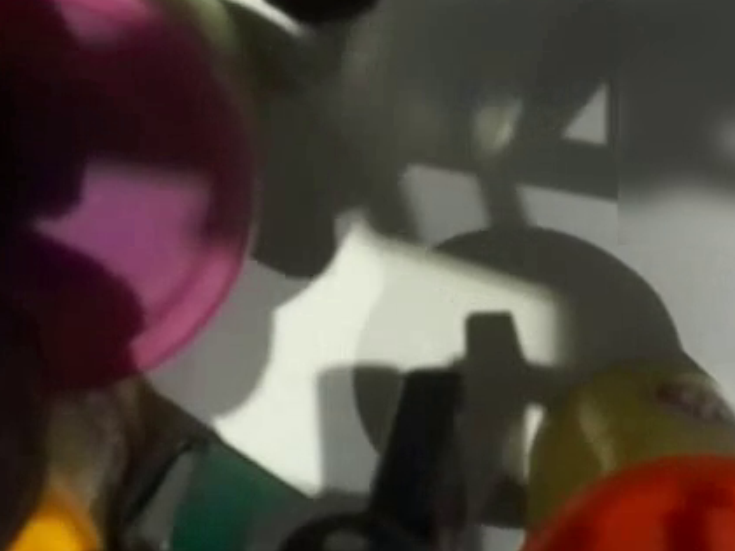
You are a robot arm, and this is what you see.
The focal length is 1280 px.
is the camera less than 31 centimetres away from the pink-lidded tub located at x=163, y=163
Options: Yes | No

Yes

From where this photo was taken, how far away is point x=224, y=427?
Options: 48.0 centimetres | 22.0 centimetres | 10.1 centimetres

22.0 centimetres

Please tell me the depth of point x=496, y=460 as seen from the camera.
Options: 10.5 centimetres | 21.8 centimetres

21.8 centimetres

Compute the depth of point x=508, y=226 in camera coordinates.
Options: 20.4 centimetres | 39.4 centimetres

20.4 centimetres

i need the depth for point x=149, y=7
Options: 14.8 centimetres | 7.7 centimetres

14.8 centimetres

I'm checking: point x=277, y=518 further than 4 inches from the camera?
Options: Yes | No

Yes

